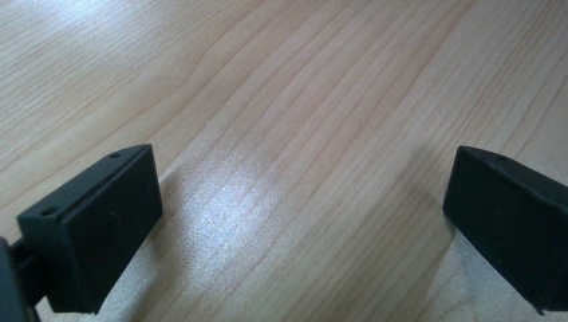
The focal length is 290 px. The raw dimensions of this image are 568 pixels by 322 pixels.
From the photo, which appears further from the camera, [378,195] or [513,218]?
[378,195]

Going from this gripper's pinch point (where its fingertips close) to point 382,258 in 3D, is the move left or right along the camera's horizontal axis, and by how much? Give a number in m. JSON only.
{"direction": "right", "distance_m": 0.021}

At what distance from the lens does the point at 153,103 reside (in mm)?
112

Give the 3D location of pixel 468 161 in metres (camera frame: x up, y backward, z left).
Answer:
(0.000, -0.078, -0.050)

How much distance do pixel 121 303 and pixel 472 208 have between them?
0.103 metres

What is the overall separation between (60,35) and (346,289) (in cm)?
15.2

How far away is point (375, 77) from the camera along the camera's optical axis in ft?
0.386

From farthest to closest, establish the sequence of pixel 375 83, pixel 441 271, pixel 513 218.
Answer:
pixel 375 83 > pixel 441 271 > pixel 513 218

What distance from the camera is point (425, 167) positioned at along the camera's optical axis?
0.336 ft

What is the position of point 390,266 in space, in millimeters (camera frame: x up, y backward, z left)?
(-33, -90, -34)

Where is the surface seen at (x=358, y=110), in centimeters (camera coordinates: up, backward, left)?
(1.9, -11.1, -2.9)

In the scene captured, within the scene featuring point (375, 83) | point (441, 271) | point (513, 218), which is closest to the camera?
point (513, 218)

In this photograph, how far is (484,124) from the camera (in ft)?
0.359

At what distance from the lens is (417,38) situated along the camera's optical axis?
0.126m

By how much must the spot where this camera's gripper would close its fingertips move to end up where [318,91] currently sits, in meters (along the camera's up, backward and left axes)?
(0.034, -0.002, -0.003)

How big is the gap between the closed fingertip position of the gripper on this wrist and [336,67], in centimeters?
4.7

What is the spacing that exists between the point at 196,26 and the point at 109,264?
104 mm

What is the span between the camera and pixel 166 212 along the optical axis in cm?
9.5

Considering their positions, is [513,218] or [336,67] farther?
[336,67]

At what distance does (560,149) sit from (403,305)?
3.28 inches

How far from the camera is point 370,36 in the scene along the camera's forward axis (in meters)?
0.126

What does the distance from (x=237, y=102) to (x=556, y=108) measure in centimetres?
12.4

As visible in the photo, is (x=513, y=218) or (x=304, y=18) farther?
(x=304, y=18)

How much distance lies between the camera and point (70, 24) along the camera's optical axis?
4.99 inches

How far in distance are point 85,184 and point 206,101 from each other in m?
0.058

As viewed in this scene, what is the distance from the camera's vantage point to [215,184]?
99 mm

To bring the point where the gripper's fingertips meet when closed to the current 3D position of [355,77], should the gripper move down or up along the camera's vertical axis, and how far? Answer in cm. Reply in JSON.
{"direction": "up", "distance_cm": 4.0}
